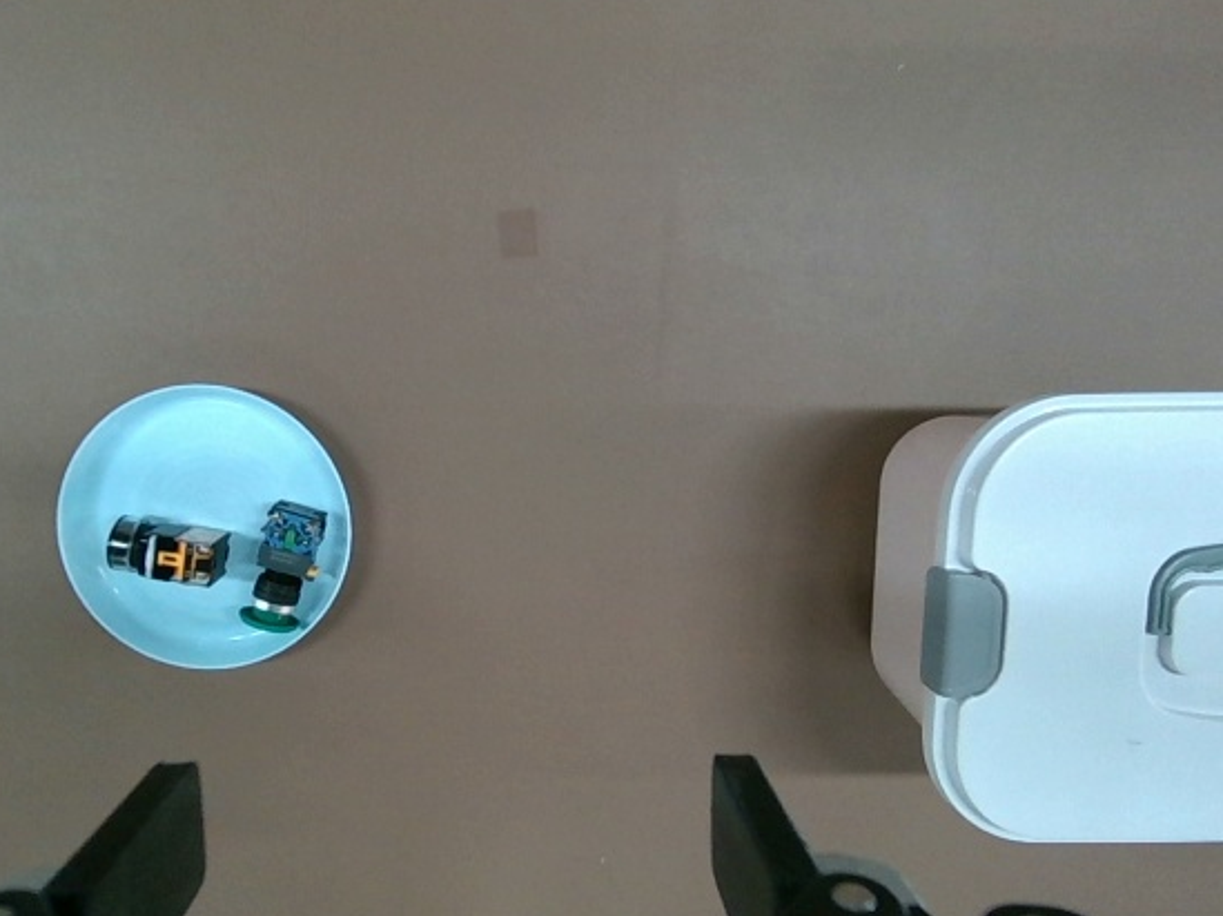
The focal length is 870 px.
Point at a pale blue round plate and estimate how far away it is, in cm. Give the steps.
Location: (206, 455)
Edge pixels: (56, 527), (350, 527)
Size in pixels = 350 - 56 = 294 px
Real size ~ 18.5 cm
Distance = focal length * real size / size in pixels = 870 * 18.5 / 294 = 54.7 cm
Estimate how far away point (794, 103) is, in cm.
54.0
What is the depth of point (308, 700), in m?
0.581
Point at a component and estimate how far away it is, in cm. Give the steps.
Location: (157, 549)
Edge pixels: (107, 540), (226, 561)
Size in pixels = sqrt((226 - 107)**2 + (561 - 540)**2) = 121 px
Real size ~ 7.1 cm
Distance = focal length * real size / size in pixels = 870 * 7.1 / 121 = 51.0 cm
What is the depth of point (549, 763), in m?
0.592
